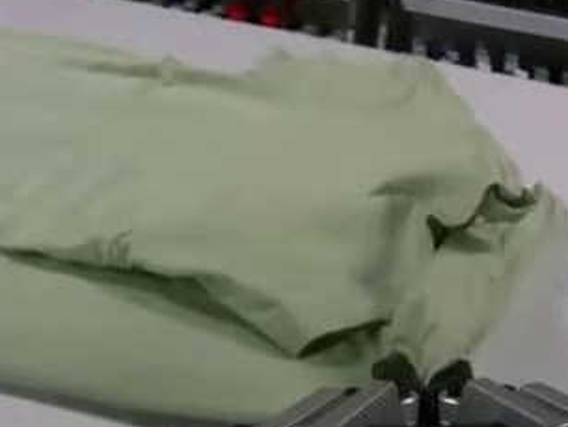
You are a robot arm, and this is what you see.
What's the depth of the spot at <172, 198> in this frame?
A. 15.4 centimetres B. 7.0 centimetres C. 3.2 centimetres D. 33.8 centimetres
D. 33.8 centimetres

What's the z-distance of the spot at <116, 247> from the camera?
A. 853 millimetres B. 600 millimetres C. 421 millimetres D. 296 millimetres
D. 296 millimetres

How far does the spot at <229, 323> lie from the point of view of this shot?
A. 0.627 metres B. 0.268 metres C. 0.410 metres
B. 0.268 metres

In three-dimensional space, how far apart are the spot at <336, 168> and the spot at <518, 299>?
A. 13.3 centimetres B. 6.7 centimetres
A. 13.3 centimetres

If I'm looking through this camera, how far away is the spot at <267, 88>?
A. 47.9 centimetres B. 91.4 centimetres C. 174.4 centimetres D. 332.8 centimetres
A. 47.9 centimetres

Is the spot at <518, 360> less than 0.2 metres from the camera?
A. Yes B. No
B. No

